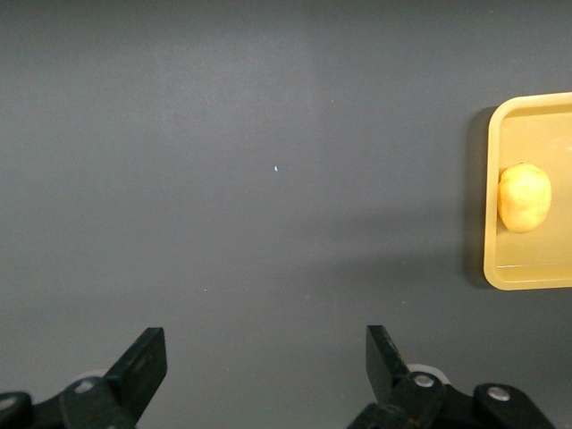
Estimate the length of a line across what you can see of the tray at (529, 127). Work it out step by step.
True size ~ 26.0 cm
Opposite edges: (527, 96), (527, 288)
Size in the image = 288 - 96 = 192 px
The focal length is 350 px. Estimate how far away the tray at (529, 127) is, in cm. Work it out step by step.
Distance = focal length * true size / size in the image = 350 * 26.0 / 192 = 47.4 cm
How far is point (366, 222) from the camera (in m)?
0.51
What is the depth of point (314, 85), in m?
0.47
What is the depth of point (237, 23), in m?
0.46
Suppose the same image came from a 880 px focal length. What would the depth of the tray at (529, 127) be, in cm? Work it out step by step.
Distance = focal length * true size / size in the image = 880 * 26.0 / 192 = 119.2 cm
